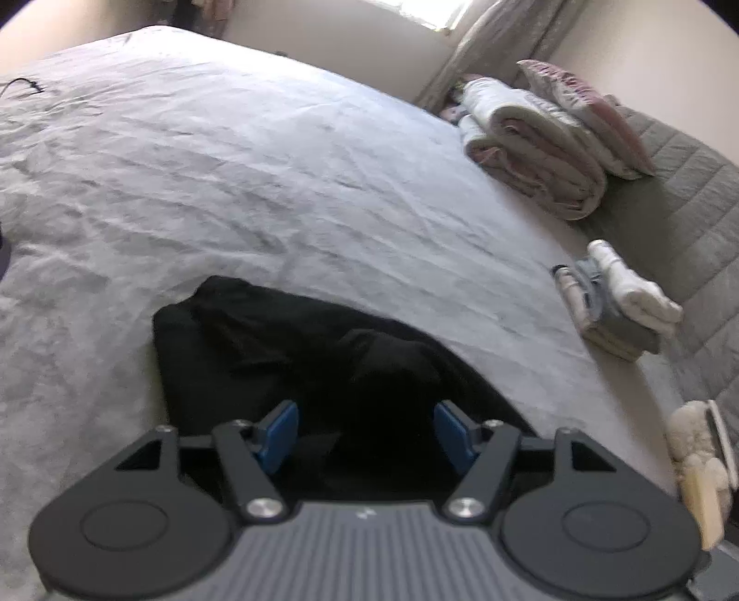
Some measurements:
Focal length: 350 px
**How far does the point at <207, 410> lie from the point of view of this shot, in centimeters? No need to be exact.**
About 17 centimeters.

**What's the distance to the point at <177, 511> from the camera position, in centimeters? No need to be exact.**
About 5 centimeters.

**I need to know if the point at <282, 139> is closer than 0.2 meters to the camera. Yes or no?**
No.

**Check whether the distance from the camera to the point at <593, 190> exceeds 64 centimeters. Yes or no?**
Yes.

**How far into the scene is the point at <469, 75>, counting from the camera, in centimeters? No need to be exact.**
About 168 centimeters.

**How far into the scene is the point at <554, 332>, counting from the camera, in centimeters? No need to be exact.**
About 45 centimeters.

